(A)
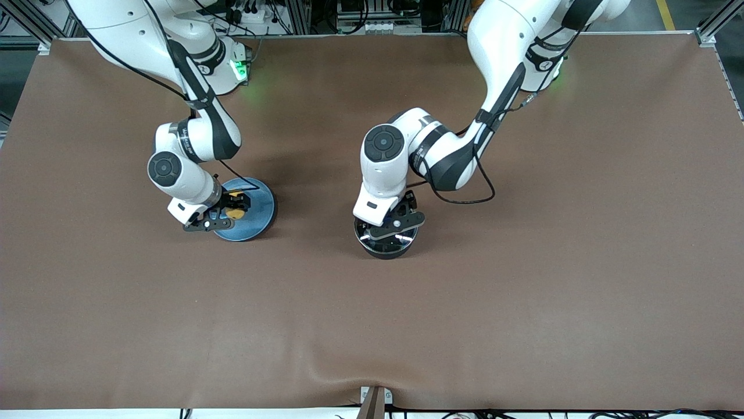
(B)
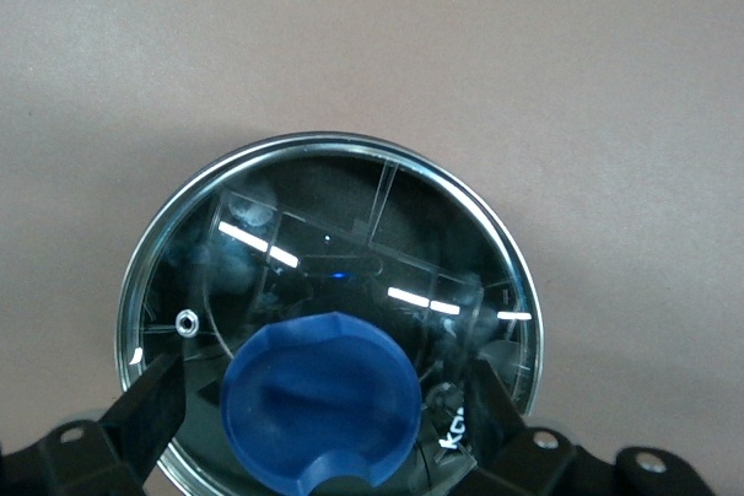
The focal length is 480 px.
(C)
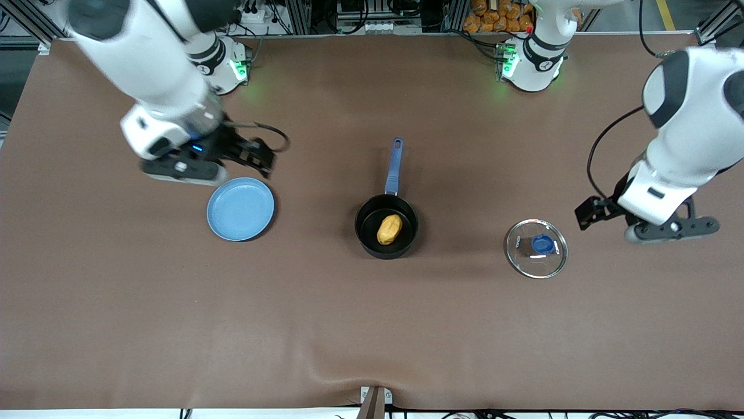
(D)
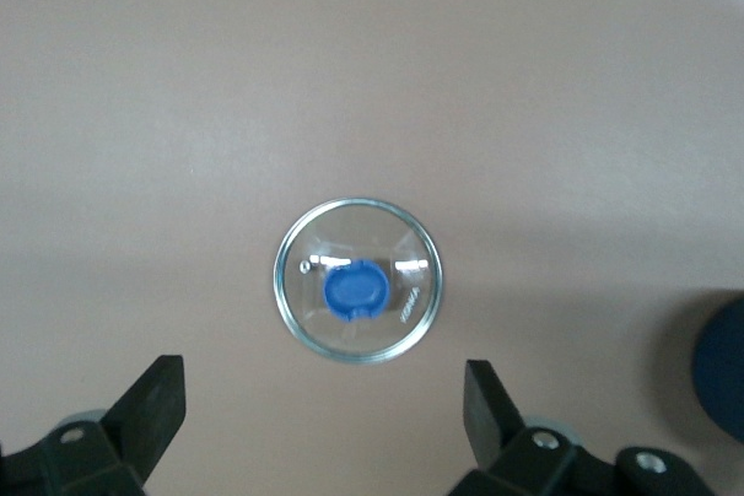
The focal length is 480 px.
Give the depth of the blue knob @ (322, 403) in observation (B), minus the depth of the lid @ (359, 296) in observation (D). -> -299 mm.
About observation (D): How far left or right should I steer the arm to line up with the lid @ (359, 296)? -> 14 mm to the right.
